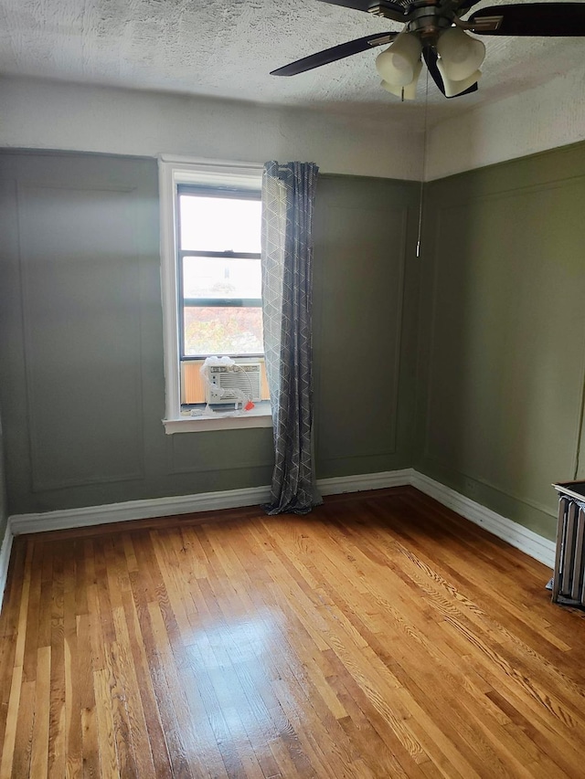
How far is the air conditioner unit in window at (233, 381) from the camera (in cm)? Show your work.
Edge pixels: (206, 383), (261, 383)
Actual span ~ 37.5 cm
Span in pixels = 261 - 206 = 55 px
Focal length ~ 570 px
Distance = focal length * actual span / span in pixels = 570 * 37.5 / 55 = 388.6 cm
